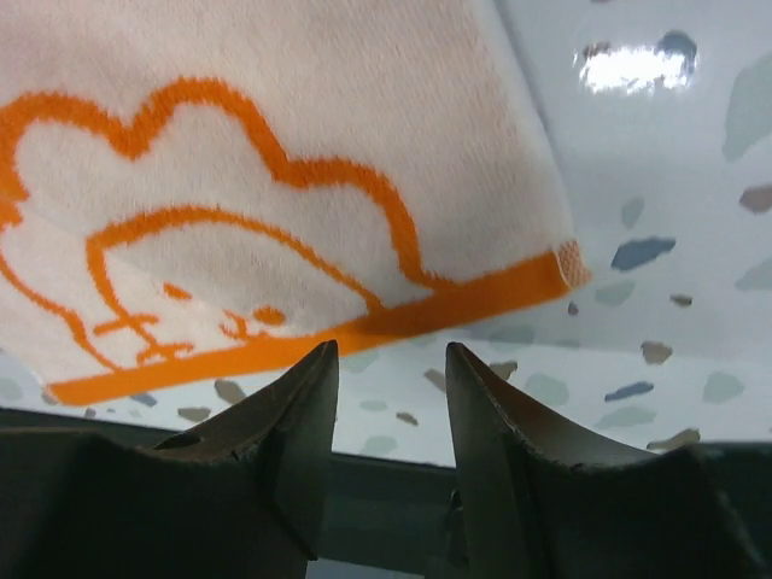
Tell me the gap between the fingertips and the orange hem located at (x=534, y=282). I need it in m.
0.049m
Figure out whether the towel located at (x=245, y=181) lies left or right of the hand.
Left
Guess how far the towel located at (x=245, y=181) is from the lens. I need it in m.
0.134m
